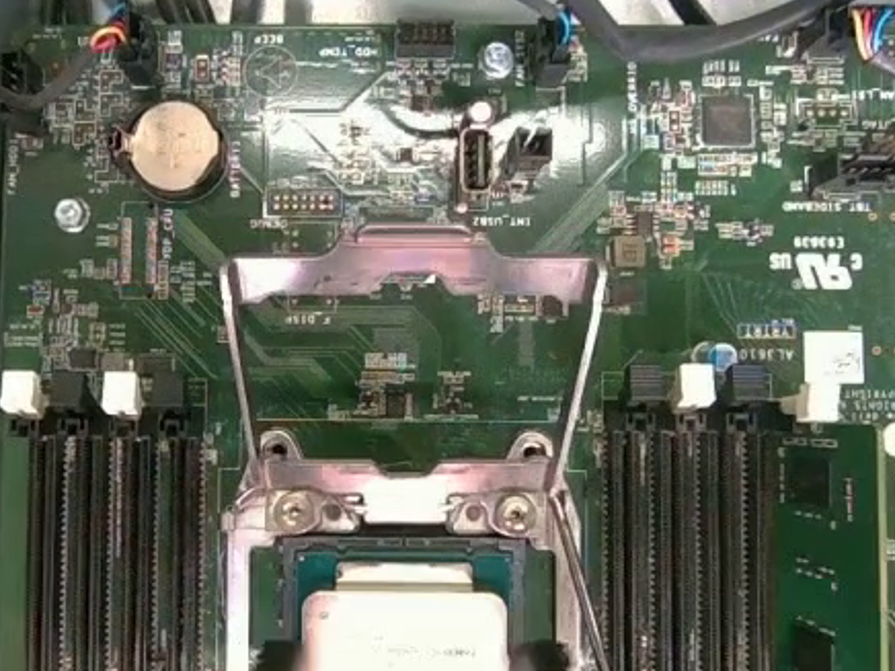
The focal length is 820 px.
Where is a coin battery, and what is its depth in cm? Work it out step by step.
Pixel: (173, 146)
Endpoints: (136, 111), (213, 188)
Size in pixels = sqrt((213 - 136)**2 + (188 - 111)**2) = 109 px
True size ~ 2.4 cm
Depth = focal length * true size / size in pixels = 820 * 2.4 / 109 = 18.1 cm
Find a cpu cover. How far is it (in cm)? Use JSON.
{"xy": [376, 267], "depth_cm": 17.9}
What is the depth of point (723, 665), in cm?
17.1
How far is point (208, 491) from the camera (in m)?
0.177
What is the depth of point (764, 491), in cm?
17.1
